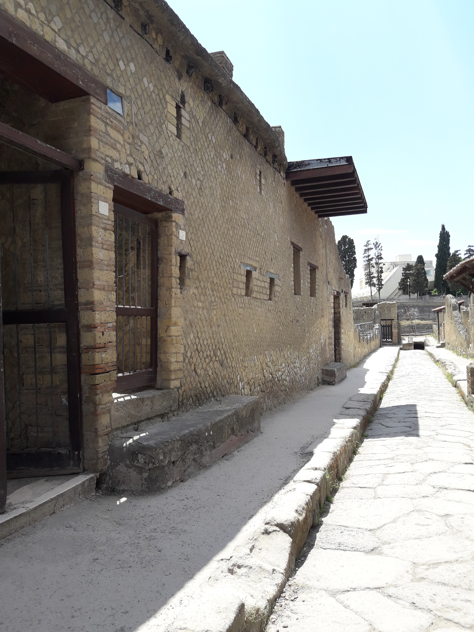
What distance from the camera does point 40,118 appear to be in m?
3.56

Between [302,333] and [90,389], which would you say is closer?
[90,389]

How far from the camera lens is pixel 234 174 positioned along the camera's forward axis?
6.27 metres

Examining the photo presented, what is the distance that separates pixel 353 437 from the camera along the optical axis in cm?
527

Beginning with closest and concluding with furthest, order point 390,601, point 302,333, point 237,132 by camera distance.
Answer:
point 390,601
point 237,132
point 302,333

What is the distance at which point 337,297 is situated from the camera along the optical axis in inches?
531

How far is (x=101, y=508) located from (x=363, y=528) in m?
1.76

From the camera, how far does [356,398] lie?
25.0 feet

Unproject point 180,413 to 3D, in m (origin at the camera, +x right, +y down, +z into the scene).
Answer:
(-0.56, 0.96, 4.65)

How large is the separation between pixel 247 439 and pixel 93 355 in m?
2.34

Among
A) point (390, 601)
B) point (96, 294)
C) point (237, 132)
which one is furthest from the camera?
point (237, 132)

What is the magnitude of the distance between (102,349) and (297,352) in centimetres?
618

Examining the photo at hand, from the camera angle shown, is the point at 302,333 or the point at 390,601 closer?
the point at 390,601

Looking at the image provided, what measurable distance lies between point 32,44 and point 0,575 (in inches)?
117

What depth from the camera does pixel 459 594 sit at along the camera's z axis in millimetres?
2336

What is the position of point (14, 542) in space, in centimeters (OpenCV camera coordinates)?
(-122, 124, 259)

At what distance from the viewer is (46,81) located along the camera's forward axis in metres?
3.25

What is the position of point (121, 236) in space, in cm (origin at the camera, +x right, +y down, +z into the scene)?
(-121, -83, 495)

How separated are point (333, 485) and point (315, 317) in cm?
706

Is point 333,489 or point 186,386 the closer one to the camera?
point 333,489

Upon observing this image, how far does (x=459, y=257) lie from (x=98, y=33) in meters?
52.0

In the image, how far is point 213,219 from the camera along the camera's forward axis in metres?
5.62

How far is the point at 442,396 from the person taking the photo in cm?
893
